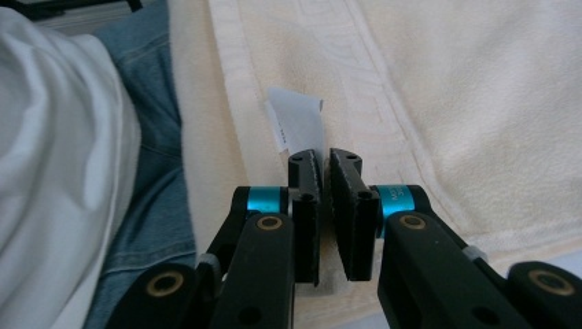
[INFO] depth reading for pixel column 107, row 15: 113 cm
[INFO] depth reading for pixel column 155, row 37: 31 cm
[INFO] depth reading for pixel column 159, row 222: 23 cm
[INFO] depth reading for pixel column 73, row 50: 27 cm
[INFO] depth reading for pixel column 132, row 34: 32 cm
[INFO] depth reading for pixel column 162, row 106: 30 cm
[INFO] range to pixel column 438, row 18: 21 cm
